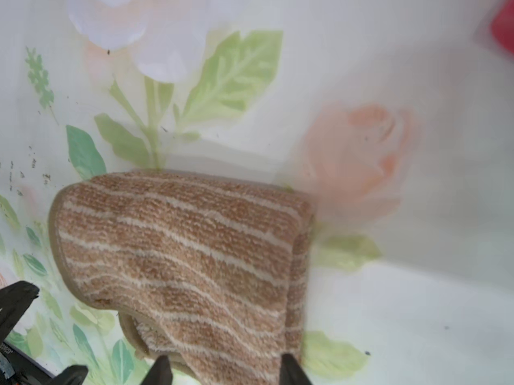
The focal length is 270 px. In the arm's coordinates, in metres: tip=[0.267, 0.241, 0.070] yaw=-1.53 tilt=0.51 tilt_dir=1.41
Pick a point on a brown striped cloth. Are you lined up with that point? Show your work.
Brown striped cloth: at (183, 251)
Where the gripper would land: (247, 327)
Gap right in the image ≈ -0.031 m
Gap up in the image ≈ 0.024 m
Image right, in the arm's axes = (cos(yaw), sin(yaw)) = (cos(-1.53), sin(-1.53)) = (0.041, -0.999)
Image up, in the arm's axes = (-sin(yaw), cos(yaw)) = (0.999, 0.041)
Move = gap right * image right + gap up * image up = -0.031 * (0.041, -0.999) + 0.024 * (0.999, 0.041) = (0.023, 0.032) m
Target = tip + move = (0.267, 0.241) + (0.023, 0.032) = (0.290, 0.273) m
Distance to move = sqrt(0.023^2 + 0.032^2) = 0.039 m
Lined up (within 0.02 m)? 0.039 >= 0.02, so no
